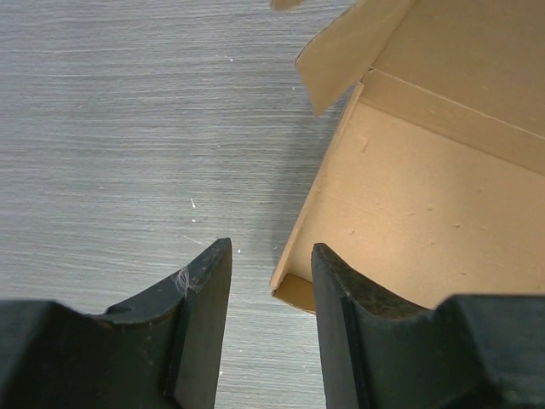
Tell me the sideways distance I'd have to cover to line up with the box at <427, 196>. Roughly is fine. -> 15 centimetres to the right.
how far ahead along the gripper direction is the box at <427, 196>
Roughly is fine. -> ~12 centimetres.
